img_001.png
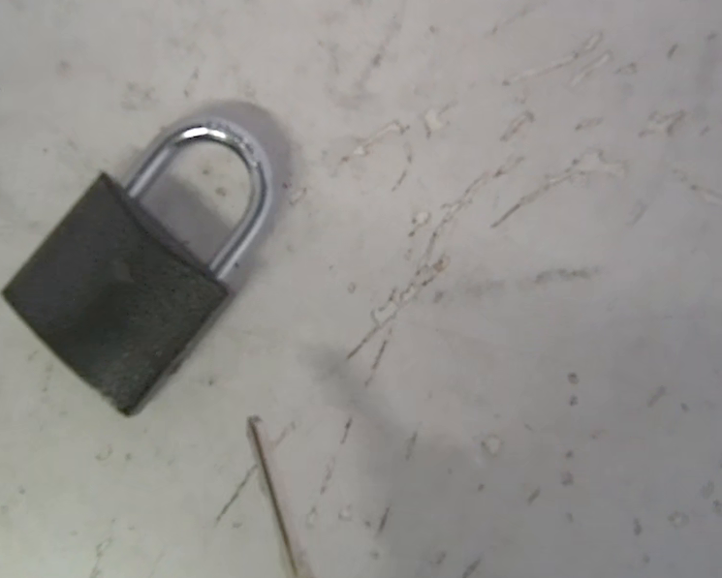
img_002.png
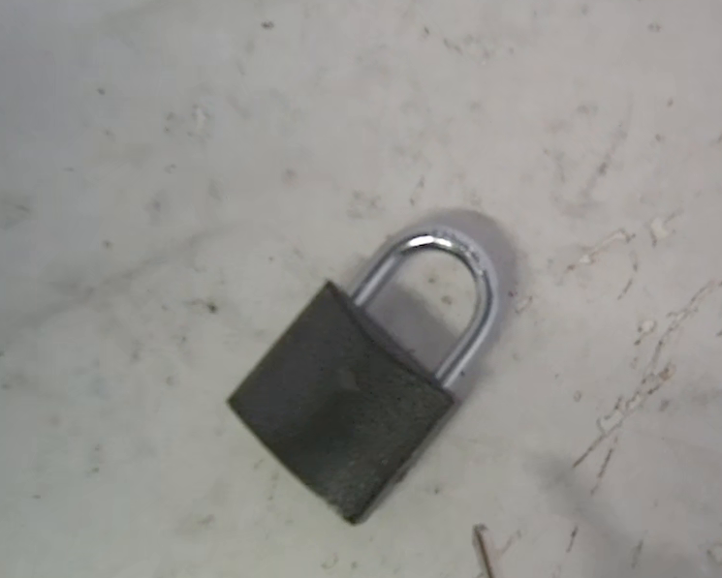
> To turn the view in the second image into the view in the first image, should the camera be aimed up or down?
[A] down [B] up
A
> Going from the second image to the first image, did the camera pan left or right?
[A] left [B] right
B
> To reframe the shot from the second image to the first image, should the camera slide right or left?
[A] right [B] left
A
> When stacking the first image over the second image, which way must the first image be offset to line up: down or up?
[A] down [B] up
A
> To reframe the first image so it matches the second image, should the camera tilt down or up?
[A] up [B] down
A
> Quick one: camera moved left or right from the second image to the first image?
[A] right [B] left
A
